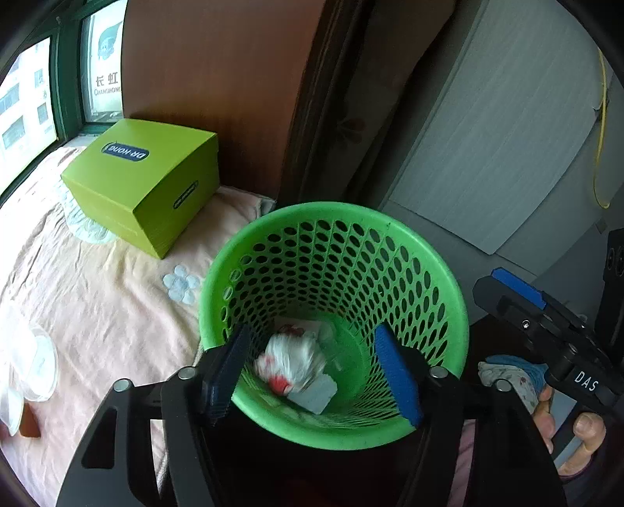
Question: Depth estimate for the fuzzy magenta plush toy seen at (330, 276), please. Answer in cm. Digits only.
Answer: No fuzzy magenta plush toy visible.

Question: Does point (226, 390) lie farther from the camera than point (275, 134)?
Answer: No.

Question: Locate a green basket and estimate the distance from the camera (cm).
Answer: (331, 218), 31 centimetres

